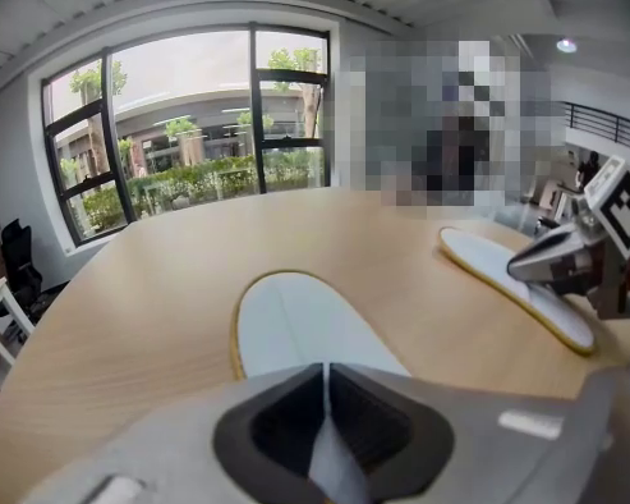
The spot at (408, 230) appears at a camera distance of 0.33 m.
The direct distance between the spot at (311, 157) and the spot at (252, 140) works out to 0.75 m.
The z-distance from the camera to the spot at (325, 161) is 2.37 m.
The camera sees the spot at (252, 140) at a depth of 1.93 m.
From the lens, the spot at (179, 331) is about 0.14 m away.
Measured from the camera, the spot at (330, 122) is 2.11 m away.
